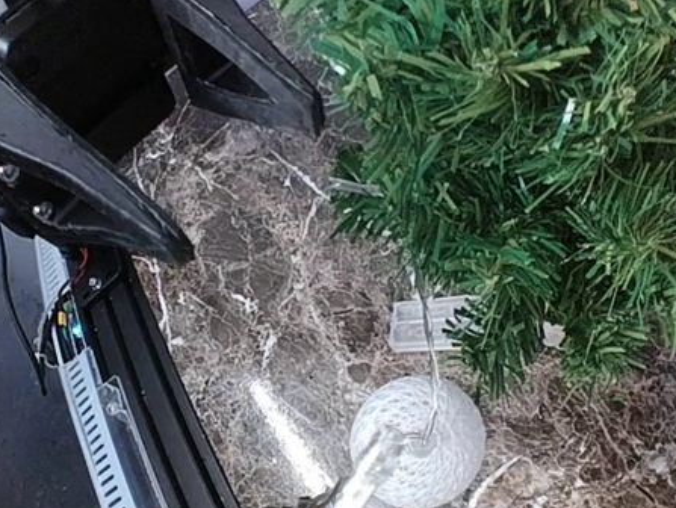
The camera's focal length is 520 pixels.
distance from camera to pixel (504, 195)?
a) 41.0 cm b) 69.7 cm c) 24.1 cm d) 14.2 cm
d
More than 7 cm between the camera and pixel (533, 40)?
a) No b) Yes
b
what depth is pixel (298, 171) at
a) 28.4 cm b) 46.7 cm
b
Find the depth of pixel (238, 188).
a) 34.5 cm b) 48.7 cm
b
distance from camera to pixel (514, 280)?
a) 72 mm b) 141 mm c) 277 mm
b
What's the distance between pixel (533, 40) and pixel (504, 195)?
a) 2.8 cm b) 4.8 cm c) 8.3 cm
b
